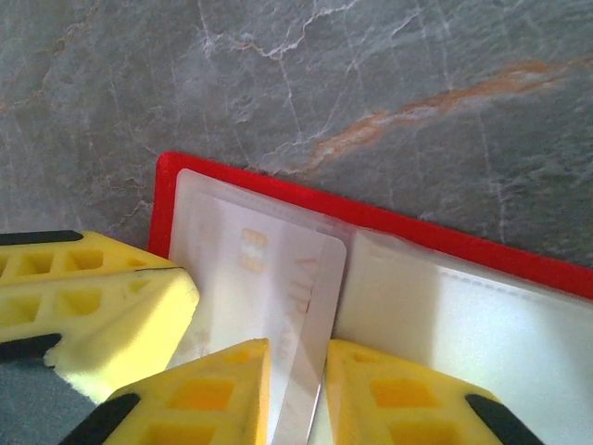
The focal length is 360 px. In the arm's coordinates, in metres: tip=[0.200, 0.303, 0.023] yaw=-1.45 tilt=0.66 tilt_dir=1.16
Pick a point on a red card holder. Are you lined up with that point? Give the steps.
Red card holder: at (417, 236)
Going straight down, the gripper lands at: (307, 351)
Error right in the picture ≈ 0.025 m
Error up in the picture ≈ 0.033 m
Picture right, in the arm's axes = (cos(yaw), sin(yaw)) = (cos(-1.45), sin(-1.45)) = (0.121, -0.993)
Picture up, in the arm's axes = (-sin(yaw), cos(yaw)) = (0.993, 0.121)
Move = error right × picture right + error up × picture up = 0.025 × (0.121, -0.993) + 0.033 × (0.993, 0.121) = (0.036, -0.021) m
New position = tip + move = (0.200, 0.303) + (0.036, -0.021) = (0.236, 0.282) m
Distance to move = √(0.036² + (-0.021)²) = 0.042 m
Lined up (within 0.02 m)? 0.042 ≥ 0.02, so no
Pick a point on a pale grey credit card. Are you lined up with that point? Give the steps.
Pale grey credit card: at (279, 279)
Going straight down, the gripper lands at: (307, 351)
Error right in the picture ≈ -0.010 m
Error up in the picture ≈ 0.018 m
Picture right, in the arm's axes = (cos(yaw), sin(yaw)) = (cos(-1.45), sin(-1.45)) = (0.121, -0.993)
Picture up, in the arm's axes = (-sin(yaw), cos(yaw)) = (0.993, 0.121)
Move = error right × picture right + error up × picture up = -0.010 × (0.121, -0.993) + 0.018 × (0.993, 0.121) = (0.017, 0.012) m
New position = tip + move = (0.200, 0.303) + (0.017, 0.012) = (0.217, 0.315) m
Distance to move = √(0.017² + 0.012²) = 0.021 m
Lined up (within 0.02 m)? 0.021 ≥ 0.02, so no
